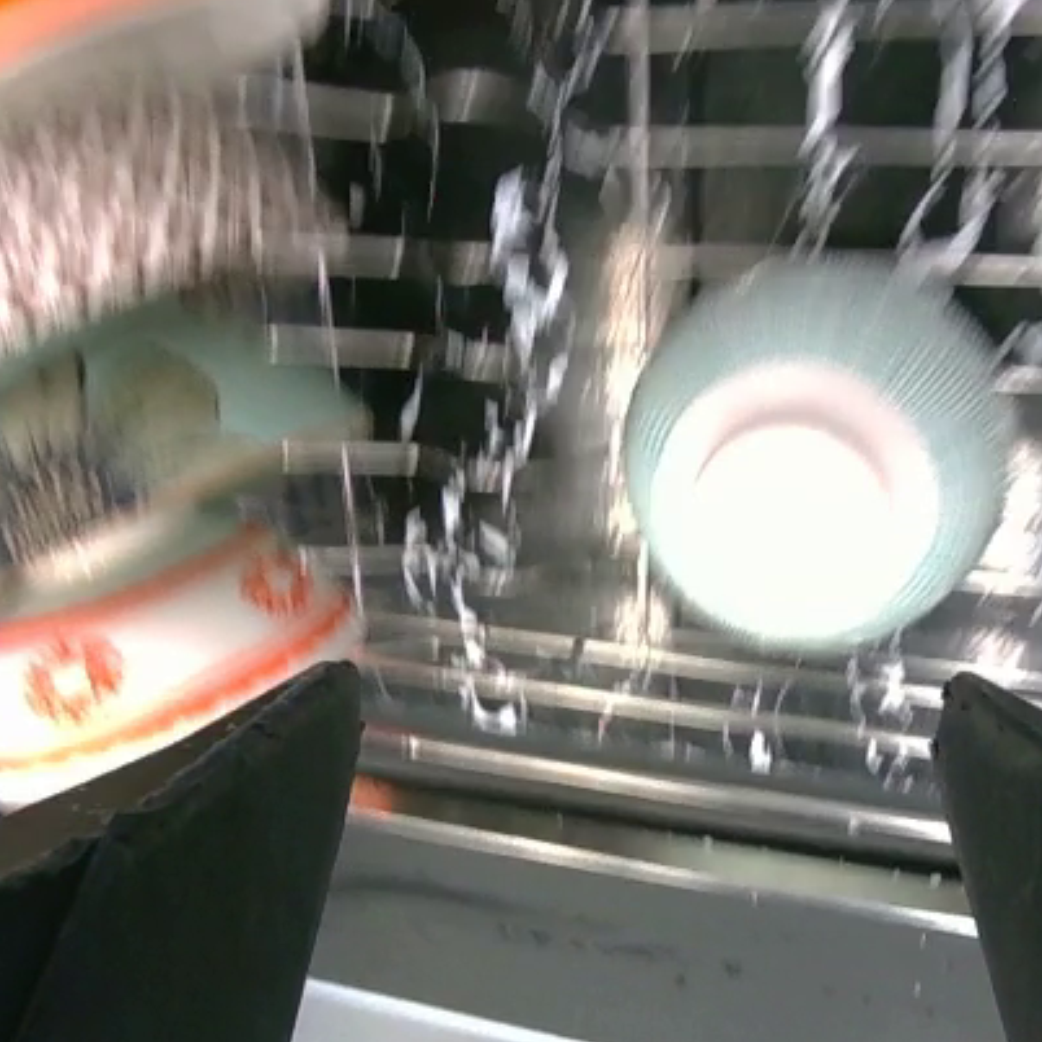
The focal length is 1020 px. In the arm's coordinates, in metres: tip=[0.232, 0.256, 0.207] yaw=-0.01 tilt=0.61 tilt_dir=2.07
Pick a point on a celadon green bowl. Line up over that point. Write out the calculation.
Celadon green bowl: at (822, 431)
Spot straight below the gripper: (786, 504)
Error right in the picture ≈ 0.008 m
Error up in the picture ≈ 0.018 m
Picture right, in the arm's axes = (cos(yaw), sin(yaw)) = (cos(-0.01), sin(-0.01)) = (1.000, -0.010)
Picture up, in the arm's axes = (-sin(yaw), cos(yaw)) = (0.010, 1.000)
Move = error right * picture right + error up * picture up = 0.008 * (1.000, -0.010) + 0.018 * (0.010, 1.000) = (0.008, 0.018) m
Goal = tip + move = (0.232, 0.256) + (0.008, 0.018) = (0.240, 0.274) m
Distance to move = sqrt(0.008^2 + 0.018^2) = 0.01970 m
Already lined up (within 0.02 m)? 0.01970 < 0.02, so yes
